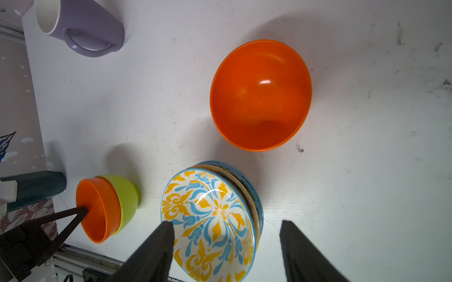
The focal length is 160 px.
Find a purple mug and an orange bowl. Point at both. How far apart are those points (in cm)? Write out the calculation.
Purple mug: pixel (77, 21), depth ≈ 25.1 cm
Orange bowl: pixel (261, 90), depth ≈ 21.6 cm
Offset across the image ≈ 30.5 cm
Depth offset = 25.1 - 21.6 = 3.5 cm
Total distance = √(offset across the image² + depth offset²) = √(30.5² + 3.5²) = 30.7 cm
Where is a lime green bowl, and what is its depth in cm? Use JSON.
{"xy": [126, 188], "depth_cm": 30.6}
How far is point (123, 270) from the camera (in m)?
0.06
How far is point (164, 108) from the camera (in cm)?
29.9
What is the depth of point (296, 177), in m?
0.22
